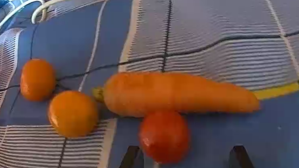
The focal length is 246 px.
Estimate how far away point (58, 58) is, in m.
0.231
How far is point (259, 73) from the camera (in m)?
0.155
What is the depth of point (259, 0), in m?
0.198
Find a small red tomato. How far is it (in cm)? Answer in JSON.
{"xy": [164, 136], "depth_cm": 12.7}
